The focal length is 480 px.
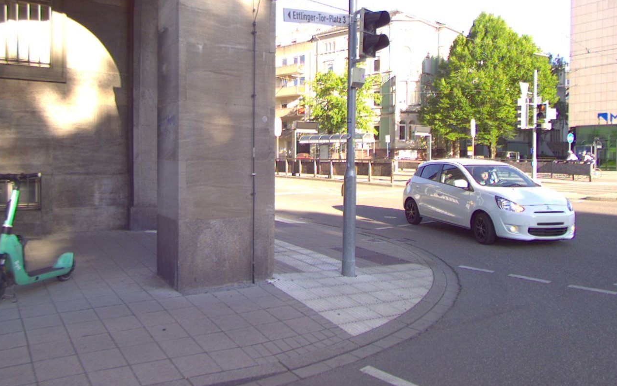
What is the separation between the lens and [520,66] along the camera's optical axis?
161ft

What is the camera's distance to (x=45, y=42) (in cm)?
716

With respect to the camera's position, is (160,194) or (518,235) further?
(518,235)

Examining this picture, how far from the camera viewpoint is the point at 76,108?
729cm

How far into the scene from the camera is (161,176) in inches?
210

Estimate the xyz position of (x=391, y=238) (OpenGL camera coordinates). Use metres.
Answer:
(1.50, -0.79, -9.23)

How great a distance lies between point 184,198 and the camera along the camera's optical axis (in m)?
4.92

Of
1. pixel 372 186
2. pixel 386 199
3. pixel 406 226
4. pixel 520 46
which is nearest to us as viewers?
pixel 406 226

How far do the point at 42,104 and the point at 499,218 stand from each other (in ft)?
25.8

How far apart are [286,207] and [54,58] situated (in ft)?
27.4

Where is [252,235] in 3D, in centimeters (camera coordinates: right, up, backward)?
(-98, -70, -840)

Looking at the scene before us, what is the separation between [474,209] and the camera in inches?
374

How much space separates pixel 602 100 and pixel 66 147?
52.0 m

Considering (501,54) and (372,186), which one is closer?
(372,186)

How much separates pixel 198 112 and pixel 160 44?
981 millimetres

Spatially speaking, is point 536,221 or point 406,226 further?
point 406,226

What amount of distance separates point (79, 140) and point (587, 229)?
9923 mm

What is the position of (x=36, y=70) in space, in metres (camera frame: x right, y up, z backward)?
(-4.18, 1.80, -6.89)

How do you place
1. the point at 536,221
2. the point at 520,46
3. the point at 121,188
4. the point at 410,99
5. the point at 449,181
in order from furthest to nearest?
the point at 410,99
the point at 520,46
the point at 449,181
the point at 536,221
the point at 121,188

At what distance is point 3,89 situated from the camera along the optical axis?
6650 millimetres

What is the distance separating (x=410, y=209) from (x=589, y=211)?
4778 mm

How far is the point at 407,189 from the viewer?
1178cm

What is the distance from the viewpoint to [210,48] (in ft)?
16.3
